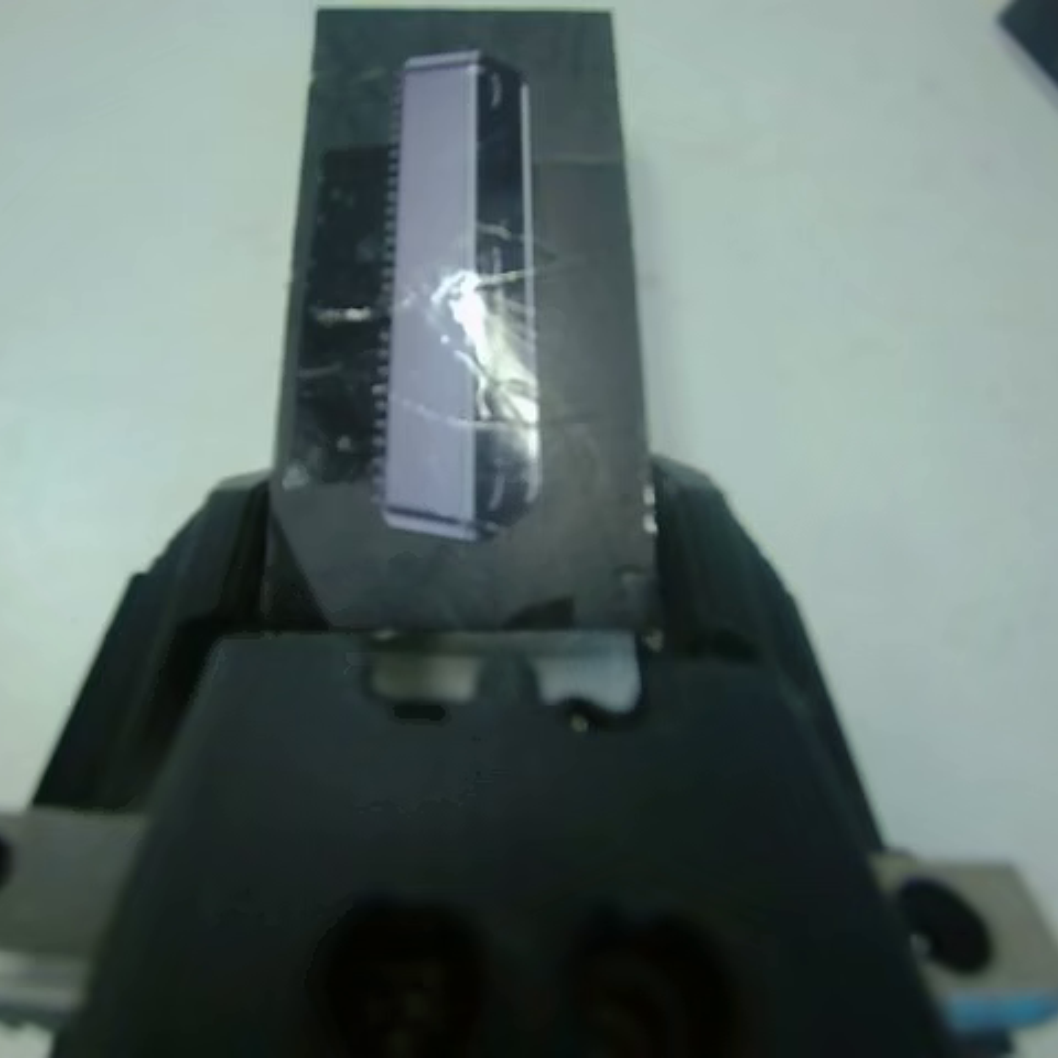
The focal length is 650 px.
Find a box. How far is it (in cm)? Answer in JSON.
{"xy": [461, 461], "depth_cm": 9.5}
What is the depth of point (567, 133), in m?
0.106
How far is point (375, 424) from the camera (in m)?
0.097
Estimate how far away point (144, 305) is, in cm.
12.9
